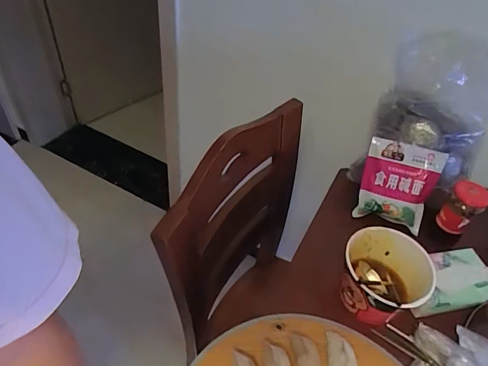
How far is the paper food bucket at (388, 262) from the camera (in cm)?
64.2
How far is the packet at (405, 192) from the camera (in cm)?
77.5
